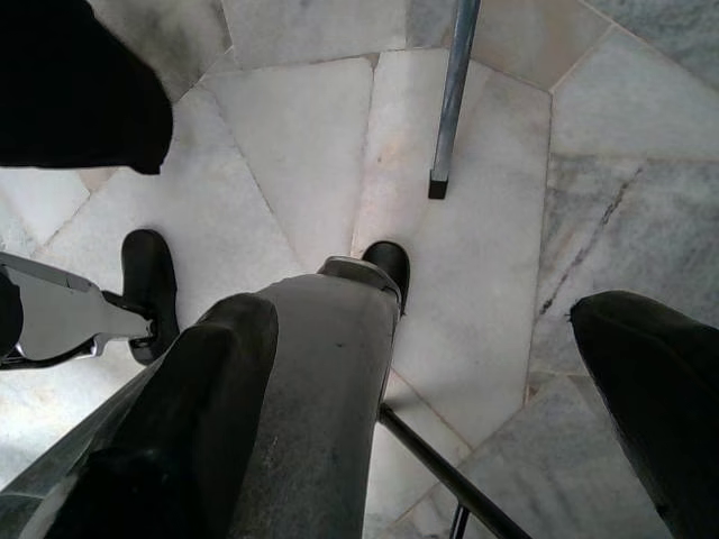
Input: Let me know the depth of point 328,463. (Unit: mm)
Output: 104
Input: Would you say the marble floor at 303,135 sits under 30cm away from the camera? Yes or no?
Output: no
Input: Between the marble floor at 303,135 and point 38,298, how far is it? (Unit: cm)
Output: 36.7
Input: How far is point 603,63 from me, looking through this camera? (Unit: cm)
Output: 57.3
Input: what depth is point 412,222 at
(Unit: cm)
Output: 61.2
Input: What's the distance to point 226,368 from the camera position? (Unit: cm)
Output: 7.1
